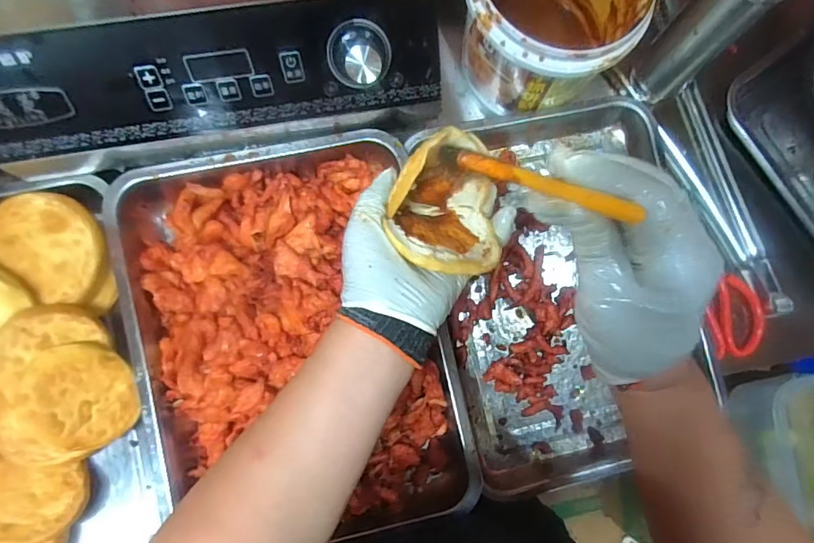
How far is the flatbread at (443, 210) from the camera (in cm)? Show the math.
Edges: (448, 126), (448, 274)
True size: about 11.3 cm
Apparent size = 274 - 126 = 148 px
Focal length: about 490 px
Distance from the camera = focal length * true size / apparent size = 490 * 11.3 / 148 = 37.4 cm
